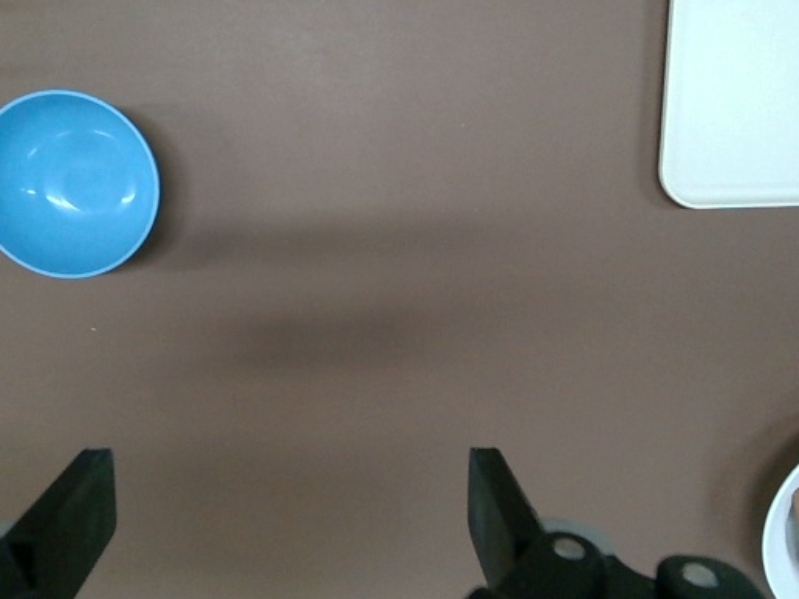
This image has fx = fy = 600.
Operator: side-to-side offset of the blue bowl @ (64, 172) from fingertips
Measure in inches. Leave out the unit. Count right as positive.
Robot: -7.8
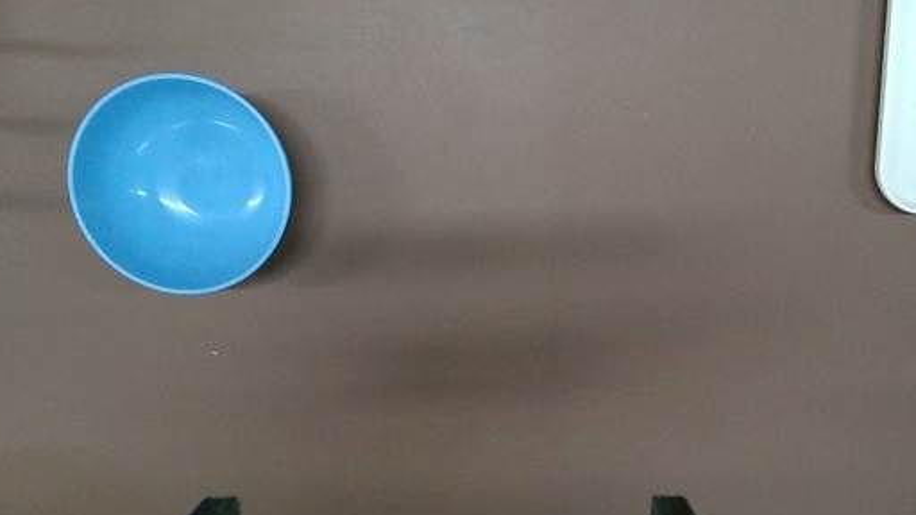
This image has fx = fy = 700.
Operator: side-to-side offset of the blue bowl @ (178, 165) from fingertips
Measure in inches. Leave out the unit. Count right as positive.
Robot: -7.8
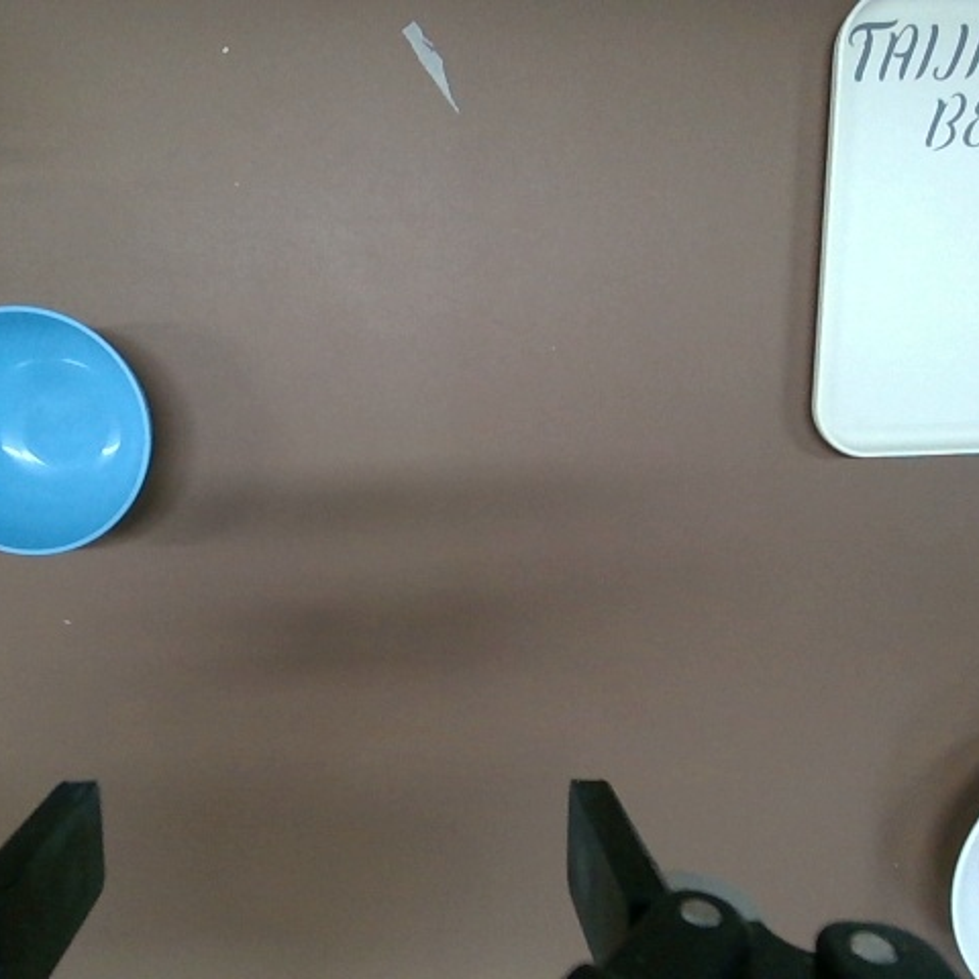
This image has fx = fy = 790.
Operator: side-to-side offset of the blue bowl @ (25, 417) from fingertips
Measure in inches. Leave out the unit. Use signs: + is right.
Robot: -8.0
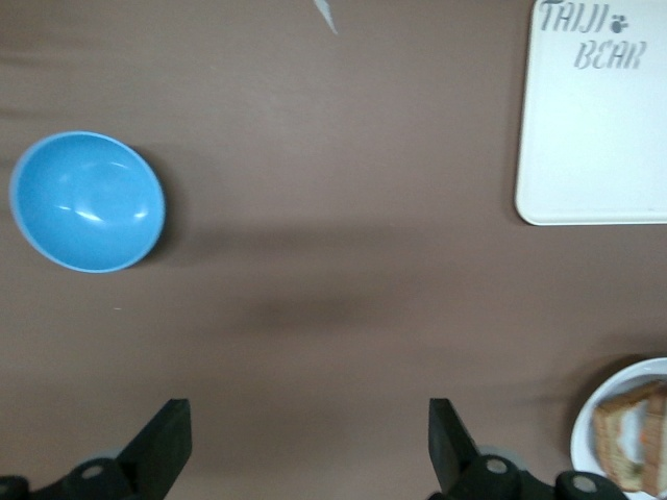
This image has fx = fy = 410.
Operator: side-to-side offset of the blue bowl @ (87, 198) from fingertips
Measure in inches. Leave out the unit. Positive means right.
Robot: -9.9
